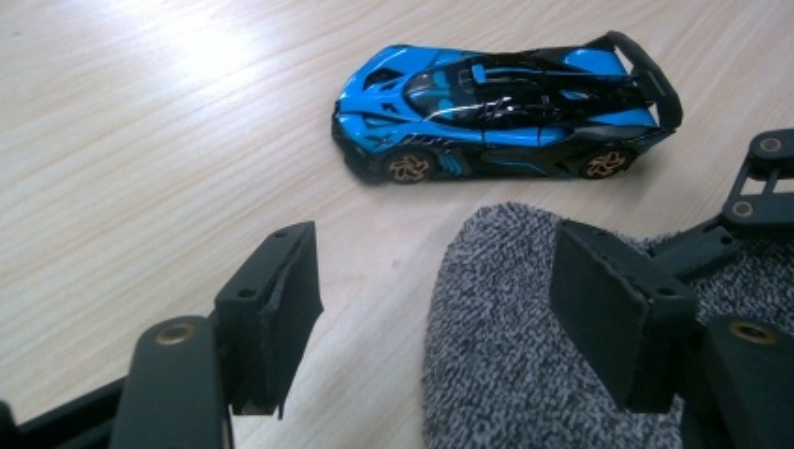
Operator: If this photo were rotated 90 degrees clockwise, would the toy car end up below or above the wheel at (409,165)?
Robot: below
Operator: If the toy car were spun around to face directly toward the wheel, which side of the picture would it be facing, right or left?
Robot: left
